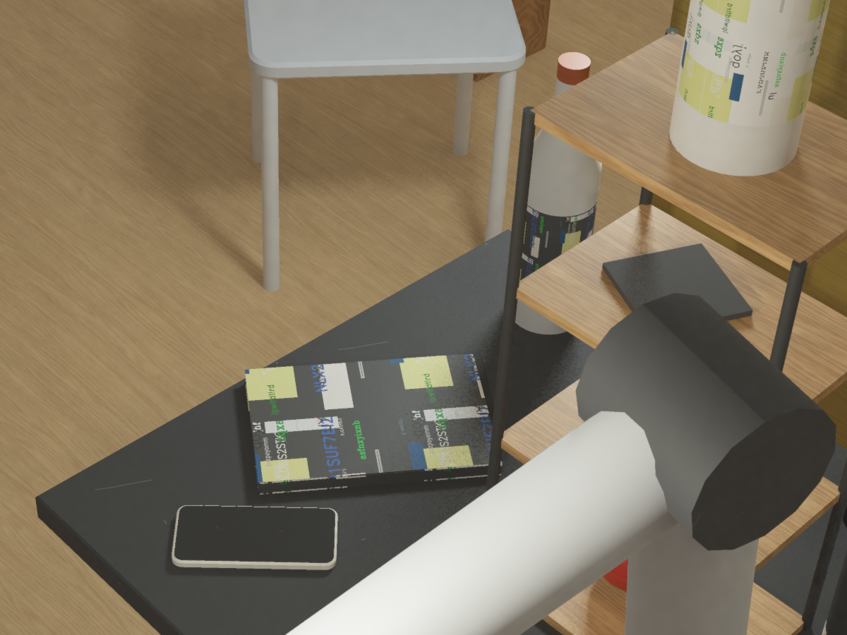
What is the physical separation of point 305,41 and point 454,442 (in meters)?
1.30

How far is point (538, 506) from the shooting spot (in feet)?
3.12

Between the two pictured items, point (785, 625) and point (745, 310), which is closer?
point (745, 310)

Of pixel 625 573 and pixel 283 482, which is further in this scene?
pixel 283 482

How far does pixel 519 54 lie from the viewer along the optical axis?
9.251 ft

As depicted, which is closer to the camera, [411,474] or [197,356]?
[411,474]

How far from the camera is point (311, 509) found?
5.248 ft

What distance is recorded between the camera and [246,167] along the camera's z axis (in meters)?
3.33

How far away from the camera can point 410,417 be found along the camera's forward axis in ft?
5.53

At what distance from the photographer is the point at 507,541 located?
952mm

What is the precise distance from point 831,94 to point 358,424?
0.62 meters

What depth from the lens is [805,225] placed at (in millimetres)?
1159

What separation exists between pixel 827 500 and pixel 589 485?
20.54 inches

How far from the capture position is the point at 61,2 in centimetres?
375.3

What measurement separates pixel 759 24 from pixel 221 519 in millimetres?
706

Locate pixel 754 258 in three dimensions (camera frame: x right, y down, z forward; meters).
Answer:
(0.380, -0.068, 2.047)

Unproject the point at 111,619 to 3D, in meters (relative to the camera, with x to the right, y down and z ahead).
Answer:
(-0.437, 0.423, 2.499)
